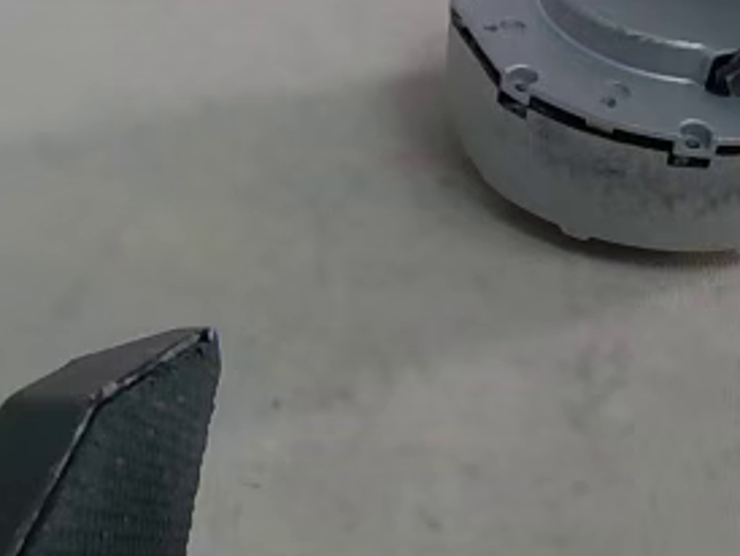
Query: What distance separates the spot at 114,408 from the camera?
Result: around 79 mm
Query: From the camera, how far is the spot at 201,376?
Result: around 99 mm
Query: Check whether the distance from the camera to the spot at 649,417 is below 100 mm. Yes or no?
Result: no
Query: Give the depth of the spot at 573,130 relative to the camera.
Result: around 199 mm
Query: In this picture, how far from the camera is the spot at 611,236?
Result: around 213 mm
Query: please estimate depth for the spot at 1,427
Result: around 75 mm
Query: If I'm looking through this camera, how far away is the spot at 85,336?
Result: around 202 mm
